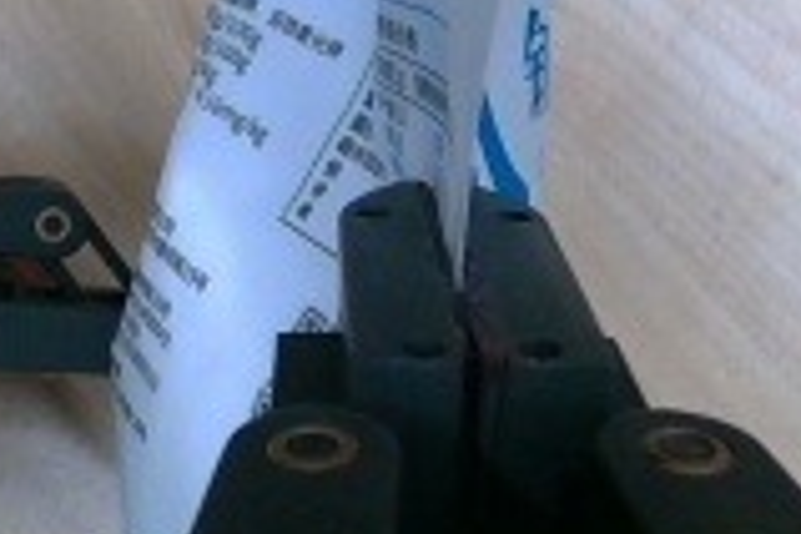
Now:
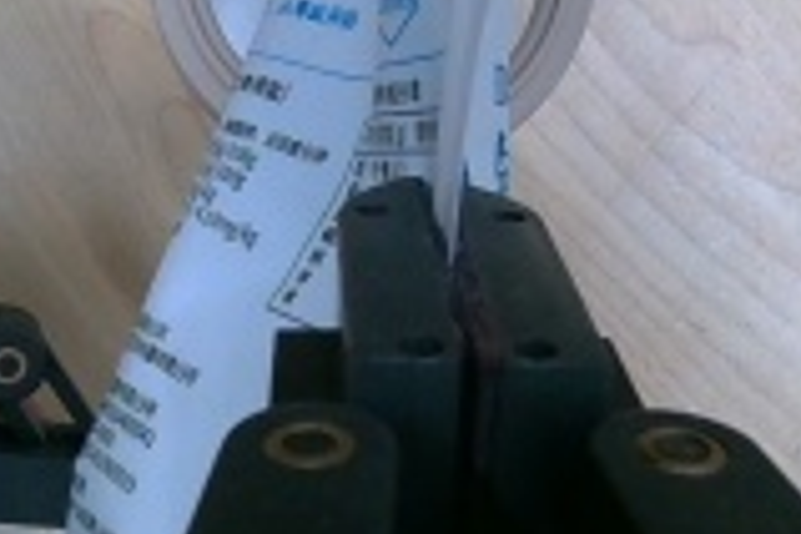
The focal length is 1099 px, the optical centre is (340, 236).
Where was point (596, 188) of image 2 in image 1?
[655, 32]
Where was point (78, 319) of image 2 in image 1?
[109, 210]
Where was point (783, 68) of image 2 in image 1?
out of view
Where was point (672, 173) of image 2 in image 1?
[737, 9]
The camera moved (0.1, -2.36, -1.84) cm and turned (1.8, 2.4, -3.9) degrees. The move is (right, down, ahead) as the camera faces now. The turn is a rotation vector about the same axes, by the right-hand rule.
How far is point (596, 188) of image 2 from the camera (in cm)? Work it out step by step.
In image 1: (655, 32)
Lens distortion: small
Without the rotation = (655, 32) rotated by (-1.8, -2.4, 3.9) degrees = (616, 90)
Parallax in y = 90 − 188 = -98 px
Pixels from centre = 90 − 236 = -146 px
Depth = (focal length × move down − pixels from centre × move ahead) ÷ parallax = (1099 × (-2.36) − (-146) × (-1.84)) ÷ (-98) = (-2593.64 − 268.64) ÷ (-98) = -2862.28 ÷ (-98) = 29.2 cm
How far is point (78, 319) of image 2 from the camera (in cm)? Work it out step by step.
In image 1: (109, 210)
Lens distortion: small
Without the rotation = (109, 210) rotated by (-1.8, -2.4, 3.9) degrees = (62, 227)
Parallax in y = 227 − 319 = -92 px
Pixels from centre = 227 − 236 = -9 px
Depth = (focal length × move down − pixels from centre × move ahead) ÷ parallax = (1099 × (-2.36) − (-9) × (-1.84)) ÷ (-92) = (-2593.64 − 16.56) ÷ (-92) = -2610.2 ÷ (-92) = 28.4 cm
